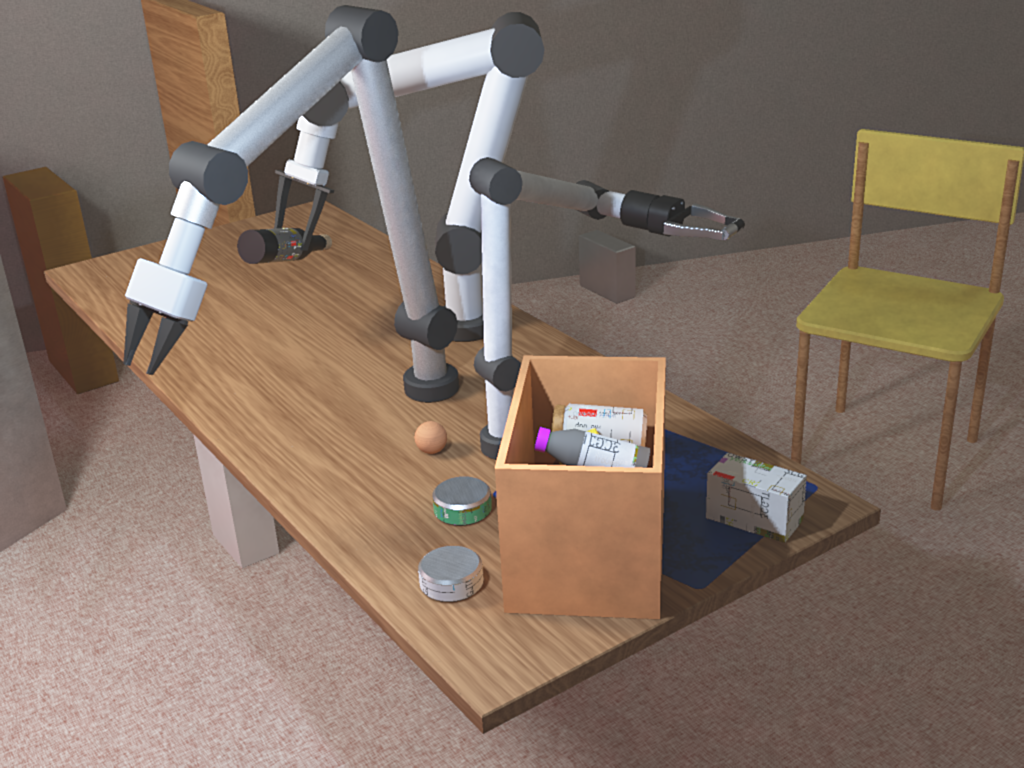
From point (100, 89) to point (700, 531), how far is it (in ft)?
9.706

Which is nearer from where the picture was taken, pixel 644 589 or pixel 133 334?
pixel 644 589

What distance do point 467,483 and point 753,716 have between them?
3.599ft

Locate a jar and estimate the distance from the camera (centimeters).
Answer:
(603, 421), 168.4 centimeters

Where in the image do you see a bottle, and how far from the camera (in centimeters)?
(590,449), 154.3 centimeters

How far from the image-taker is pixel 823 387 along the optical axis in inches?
149.48

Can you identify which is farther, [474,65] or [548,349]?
[548,349]

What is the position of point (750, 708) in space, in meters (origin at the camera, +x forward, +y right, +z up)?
(2.592, 0.501, -0.681)

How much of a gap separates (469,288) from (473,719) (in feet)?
3.285

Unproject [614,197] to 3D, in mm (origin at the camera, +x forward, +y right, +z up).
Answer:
(2100, 174, 317)

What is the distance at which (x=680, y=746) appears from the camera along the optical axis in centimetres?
250.6

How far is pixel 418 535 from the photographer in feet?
5.771

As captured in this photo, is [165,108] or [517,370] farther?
[165,108]

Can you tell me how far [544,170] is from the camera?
14.546 feet

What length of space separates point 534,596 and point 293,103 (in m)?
0.750

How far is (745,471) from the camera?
1.723 metres

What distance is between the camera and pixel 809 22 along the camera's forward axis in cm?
441.6

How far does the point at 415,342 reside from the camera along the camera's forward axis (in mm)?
2073

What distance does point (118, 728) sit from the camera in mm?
2630
